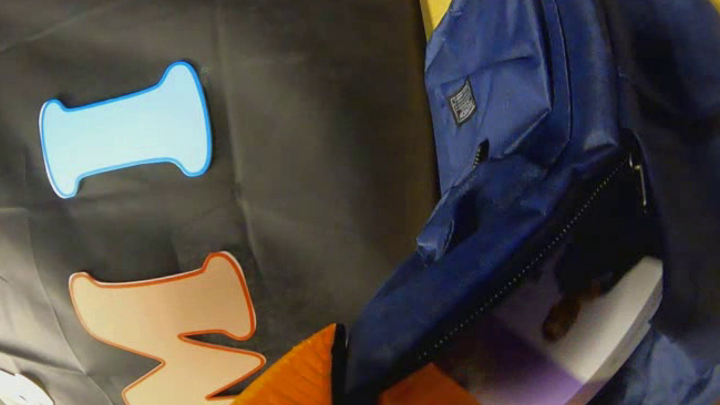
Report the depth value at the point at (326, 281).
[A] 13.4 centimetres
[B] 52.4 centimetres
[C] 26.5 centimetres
[B] 52.4 centimetres
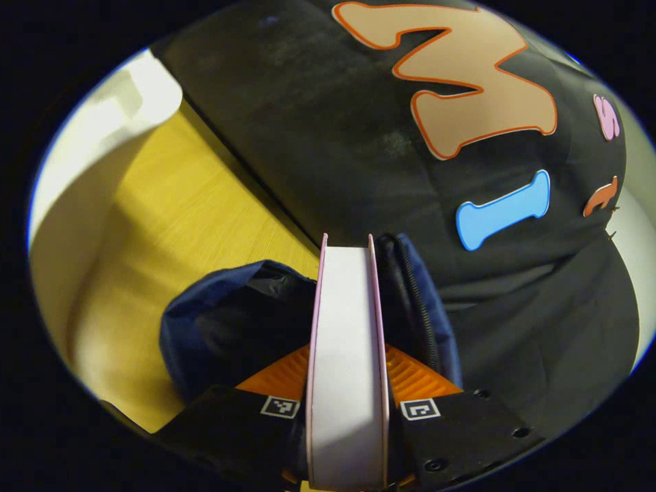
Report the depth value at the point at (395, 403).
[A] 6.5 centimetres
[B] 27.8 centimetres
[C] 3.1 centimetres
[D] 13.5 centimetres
[A] 6.5 centimetres
